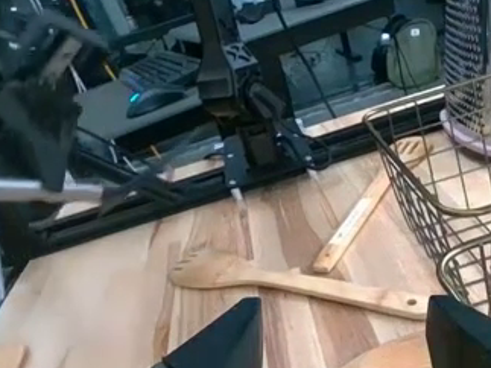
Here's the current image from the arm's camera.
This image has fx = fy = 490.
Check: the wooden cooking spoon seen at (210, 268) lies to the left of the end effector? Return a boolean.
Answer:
true
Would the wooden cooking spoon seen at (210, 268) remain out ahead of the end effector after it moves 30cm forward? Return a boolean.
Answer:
true
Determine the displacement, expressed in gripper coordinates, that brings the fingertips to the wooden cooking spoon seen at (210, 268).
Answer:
11.4cm left; 16.8cm down; 38.6cm forward
